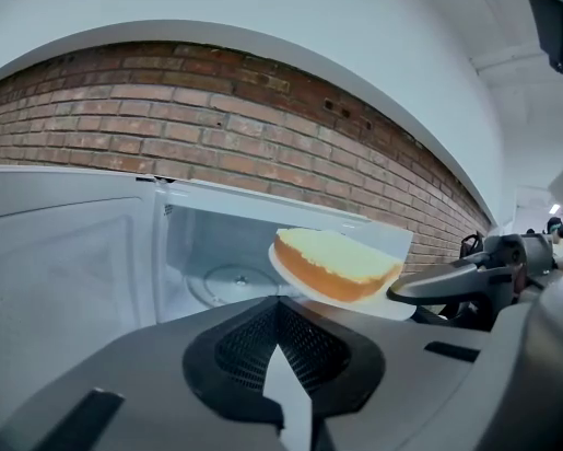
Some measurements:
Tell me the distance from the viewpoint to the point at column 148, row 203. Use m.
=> 0.155
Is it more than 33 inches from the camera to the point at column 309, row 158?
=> nope
